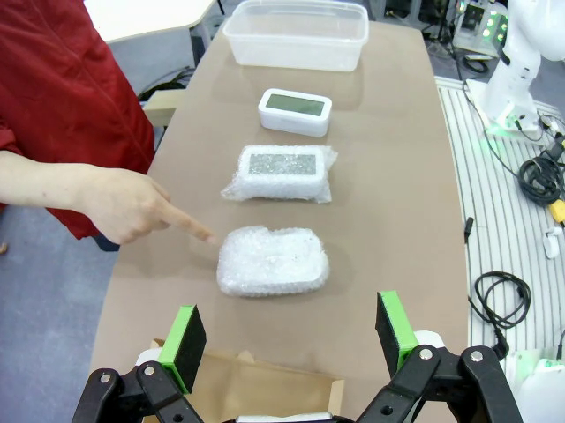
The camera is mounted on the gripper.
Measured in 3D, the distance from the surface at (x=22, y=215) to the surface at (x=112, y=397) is 238.7 cm.
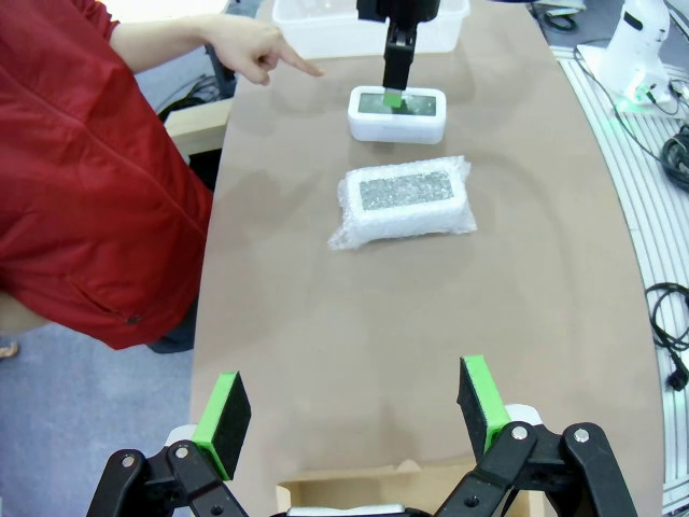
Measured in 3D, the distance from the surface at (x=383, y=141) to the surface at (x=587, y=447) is 52.1 cm.
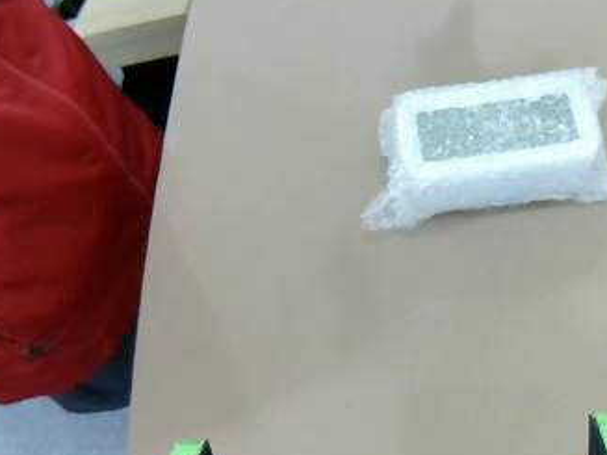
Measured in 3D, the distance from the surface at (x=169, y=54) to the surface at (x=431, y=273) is 136.0 cm.
